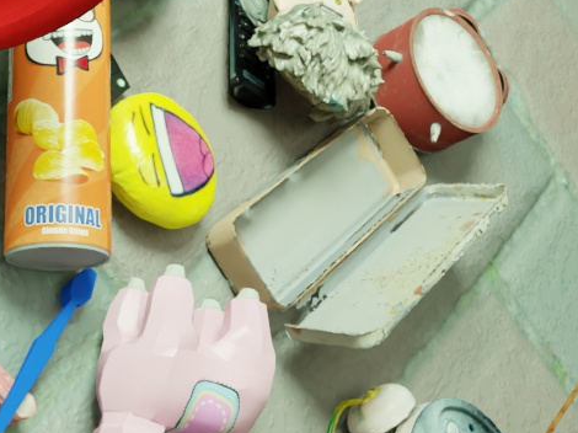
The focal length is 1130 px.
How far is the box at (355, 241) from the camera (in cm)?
80.2
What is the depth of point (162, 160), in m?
0.721
